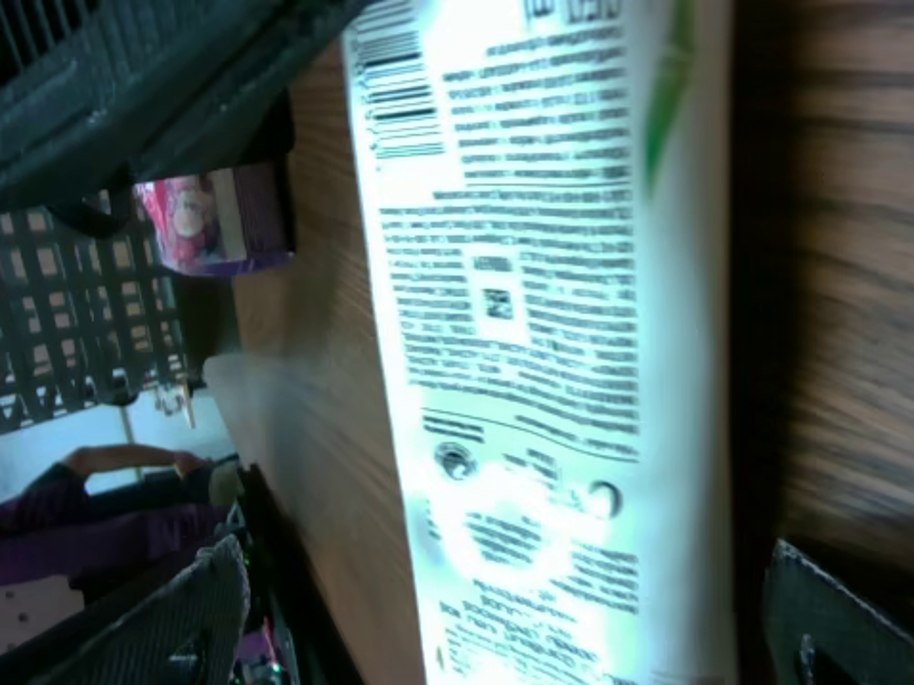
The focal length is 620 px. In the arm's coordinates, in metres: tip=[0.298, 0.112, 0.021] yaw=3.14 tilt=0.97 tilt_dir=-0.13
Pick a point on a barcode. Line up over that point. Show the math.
Barcode: pixel (400, 87)
Where the gripper would land: (533, 556)
Gap right in the image ≈ -0.016 m
Gap up in the image ≈ 0.069 m
Image right, in the arm's axes = (cos(yaw), sin(yaw)) = (cos(3.14), sin(3.14)) = (-1.000, 0.002)
Image up, in the arm's axes = (-sin(yaw), cos(yaw)) = (-0.002, -1.000)
Move = gap right × image right + gap up × image up = -0.016 × (-1.000, 0.002) + 0.069 × (-0.002, -1.000) = (0.016, -0.069) m
Target = tip + move = (0.298, 0.112) + (0.016, -0.069) = (0.314, 0.043) m
Length of the move = √(0.016² + (-0.069)²) = 0.071 m
Lined up to begin with (within 0.02 m)? 0.071 ≥ 0.02, so no
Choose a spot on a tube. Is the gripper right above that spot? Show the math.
Tube: pixel (549, 328)
Where the gripper would land: (533, 556)
Gap right in the image ≈ 0.004 m
Gap up in the image ≈ 0.039 m
Image right, in the arm's axes = (cos(yaw), sin(yaw)) = (cos(3.14), sin(3.14)) = (-1.000, 0.002)
Image up, in the arm's axes = (-sin(yaw), cos(yaw)) = (-0.002, -1.000)
Move = gap right × image right + gap up × image up = 0.004 × (-1.000, 0.002) + 0.039 × (-0.002, -1.000) = (-0.004, -0.039) m
Target = tip + move = (0.298, 0.112) + (-0.004, -0.039) = (0.294, 0.073) m
Length of the move = √((-0.004)² + (-0.039)²) = 0.039 m
Lined up (within 0.02 m)? 0.039 ≥ 0.02, so no
